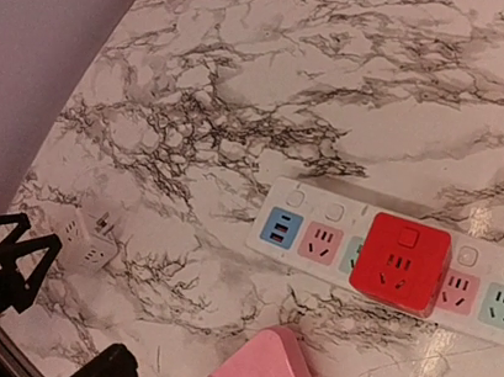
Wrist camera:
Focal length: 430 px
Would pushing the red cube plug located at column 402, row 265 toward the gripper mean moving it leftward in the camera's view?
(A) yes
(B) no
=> A
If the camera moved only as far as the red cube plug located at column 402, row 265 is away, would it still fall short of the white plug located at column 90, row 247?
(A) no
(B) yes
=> B
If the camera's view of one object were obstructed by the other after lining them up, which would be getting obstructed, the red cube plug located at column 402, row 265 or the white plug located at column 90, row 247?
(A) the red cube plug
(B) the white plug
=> B
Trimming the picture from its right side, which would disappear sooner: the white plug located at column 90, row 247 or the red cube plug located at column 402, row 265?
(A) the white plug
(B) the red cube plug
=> B
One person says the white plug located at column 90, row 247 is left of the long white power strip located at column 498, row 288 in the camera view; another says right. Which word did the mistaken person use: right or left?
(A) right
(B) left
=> A
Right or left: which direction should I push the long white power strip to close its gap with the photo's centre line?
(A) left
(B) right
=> A
